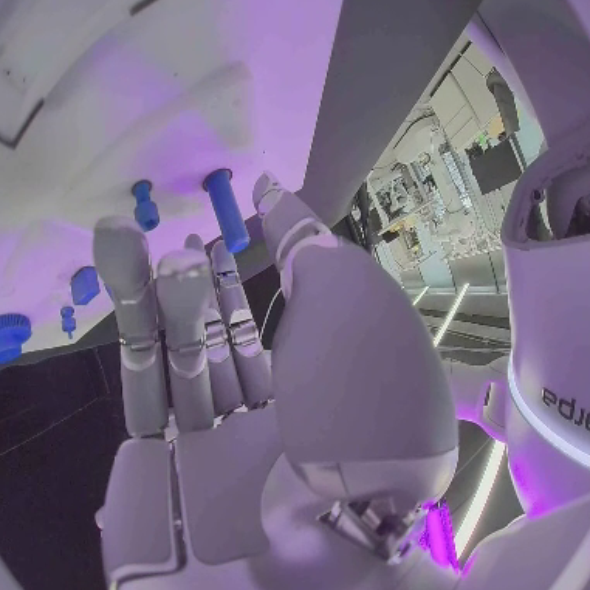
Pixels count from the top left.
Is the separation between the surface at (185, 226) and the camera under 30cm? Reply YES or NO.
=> YES.
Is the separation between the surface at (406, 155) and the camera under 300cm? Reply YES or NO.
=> YES.
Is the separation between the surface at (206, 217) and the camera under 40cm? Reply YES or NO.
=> YES.
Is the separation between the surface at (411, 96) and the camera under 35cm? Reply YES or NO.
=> YES.
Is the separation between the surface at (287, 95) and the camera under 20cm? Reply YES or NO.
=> YES.
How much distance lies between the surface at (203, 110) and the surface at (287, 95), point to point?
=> Approximately 2.0in.
